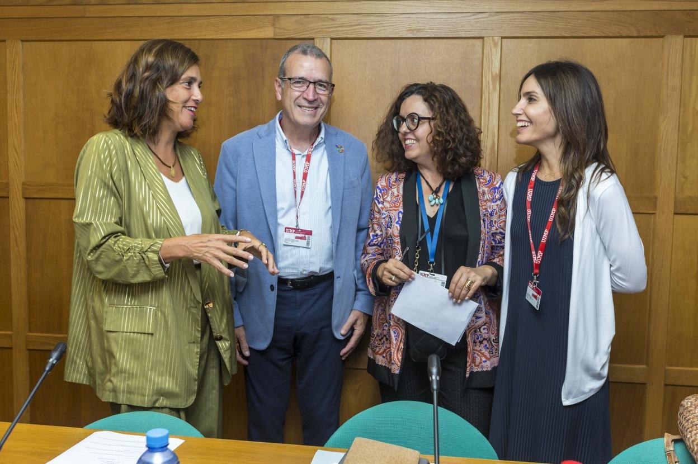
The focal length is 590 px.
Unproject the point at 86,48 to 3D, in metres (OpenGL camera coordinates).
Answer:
(-1.33, 0.93, -2.97)

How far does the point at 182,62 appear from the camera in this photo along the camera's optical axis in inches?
83.7

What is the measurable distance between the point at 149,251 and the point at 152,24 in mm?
1509

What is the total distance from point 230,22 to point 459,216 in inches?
59.8

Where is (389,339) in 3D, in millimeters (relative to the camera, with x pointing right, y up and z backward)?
(163, -431, -2359)

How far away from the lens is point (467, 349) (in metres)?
2.30

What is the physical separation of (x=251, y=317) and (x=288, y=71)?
1.05m

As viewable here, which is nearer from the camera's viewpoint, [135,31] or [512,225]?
[512,225]

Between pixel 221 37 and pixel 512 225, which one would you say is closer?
pixel 512 225

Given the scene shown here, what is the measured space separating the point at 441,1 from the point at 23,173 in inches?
90.7

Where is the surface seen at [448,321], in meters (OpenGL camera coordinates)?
(0.37, -0.34, -2.20)

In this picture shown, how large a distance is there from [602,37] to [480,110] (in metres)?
0.63

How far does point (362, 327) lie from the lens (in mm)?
2613

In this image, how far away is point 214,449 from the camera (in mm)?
1472

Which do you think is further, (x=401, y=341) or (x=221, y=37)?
(x=221, y=37)

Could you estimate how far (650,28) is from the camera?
2660 mm

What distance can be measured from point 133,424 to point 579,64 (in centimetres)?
187

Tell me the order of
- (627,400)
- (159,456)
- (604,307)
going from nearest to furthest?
(159,456) → (604,307) → (627,400)

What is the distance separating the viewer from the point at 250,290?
2506mm

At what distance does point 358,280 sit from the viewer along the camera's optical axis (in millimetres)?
2586

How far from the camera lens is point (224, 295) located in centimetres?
228

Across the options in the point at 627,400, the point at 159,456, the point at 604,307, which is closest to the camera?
the point at 159,456

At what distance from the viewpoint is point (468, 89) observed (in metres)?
2.80
